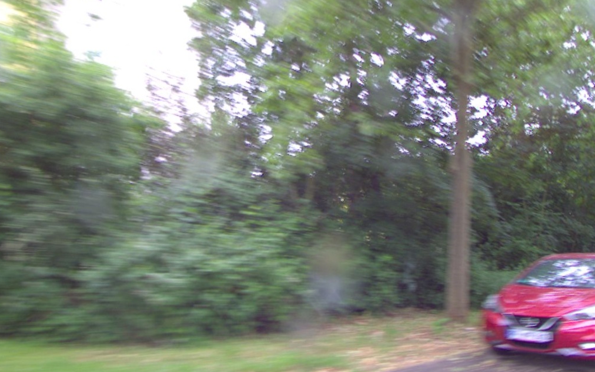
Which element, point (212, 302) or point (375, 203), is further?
point (375, 203)

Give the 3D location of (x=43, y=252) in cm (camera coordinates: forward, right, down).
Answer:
(955, -431, 107)

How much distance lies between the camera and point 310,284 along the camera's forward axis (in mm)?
11682

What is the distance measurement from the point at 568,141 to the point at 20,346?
879 inches

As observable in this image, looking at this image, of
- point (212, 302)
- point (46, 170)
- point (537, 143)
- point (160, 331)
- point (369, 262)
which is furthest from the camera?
point (537, 143)

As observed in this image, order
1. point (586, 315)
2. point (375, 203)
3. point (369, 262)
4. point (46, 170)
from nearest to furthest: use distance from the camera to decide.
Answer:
point (586, 315) < point (46, 170) < point (369, 262) < point (375, 203)

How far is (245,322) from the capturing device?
9962 millimetres

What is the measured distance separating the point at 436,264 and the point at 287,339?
26.0 ft

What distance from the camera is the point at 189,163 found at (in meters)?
15.9

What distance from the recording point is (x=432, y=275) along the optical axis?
53.4 feet

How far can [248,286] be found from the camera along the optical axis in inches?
400

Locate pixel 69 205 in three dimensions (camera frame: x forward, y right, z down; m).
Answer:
(9.52, -3.83, 0.32)

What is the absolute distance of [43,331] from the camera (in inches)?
334

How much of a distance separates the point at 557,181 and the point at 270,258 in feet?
65.3

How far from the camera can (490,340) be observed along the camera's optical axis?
27.1 ft

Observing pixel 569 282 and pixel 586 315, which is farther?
pixel 569 282

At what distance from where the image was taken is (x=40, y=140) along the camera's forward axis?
387 inches

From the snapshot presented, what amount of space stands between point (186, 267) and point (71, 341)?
2.16 m

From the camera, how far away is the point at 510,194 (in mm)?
26795

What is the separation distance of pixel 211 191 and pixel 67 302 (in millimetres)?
4437

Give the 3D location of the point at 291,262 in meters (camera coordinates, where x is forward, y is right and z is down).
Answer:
(12.15, -0.13, 1.55)

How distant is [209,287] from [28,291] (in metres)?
2.90

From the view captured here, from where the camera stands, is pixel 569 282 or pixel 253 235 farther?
pixel 253 235
